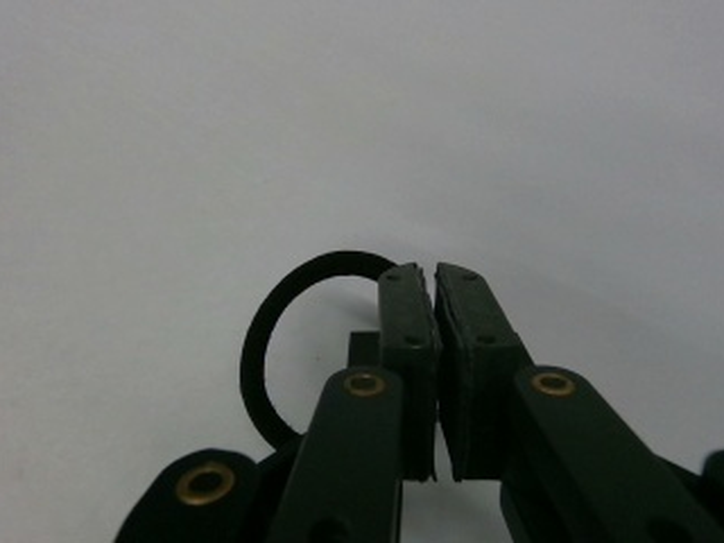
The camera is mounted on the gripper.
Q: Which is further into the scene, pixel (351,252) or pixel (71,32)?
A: Pixel (71,32) is farther.
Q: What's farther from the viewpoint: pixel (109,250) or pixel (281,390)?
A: Pixel (109,250) is further away.
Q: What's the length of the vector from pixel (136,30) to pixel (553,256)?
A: I get 6.9 inches.
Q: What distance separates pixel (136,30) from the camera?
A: Estimated at 7.5 inches.
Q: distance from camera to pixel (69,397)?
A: Pixel (69,397) sits about 5.3 inches away.
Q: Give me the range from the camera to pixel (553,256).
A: I'd say 5.5 inches.
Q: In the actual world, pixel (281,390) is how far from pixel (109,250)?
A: My estimate is 2.8 inches.
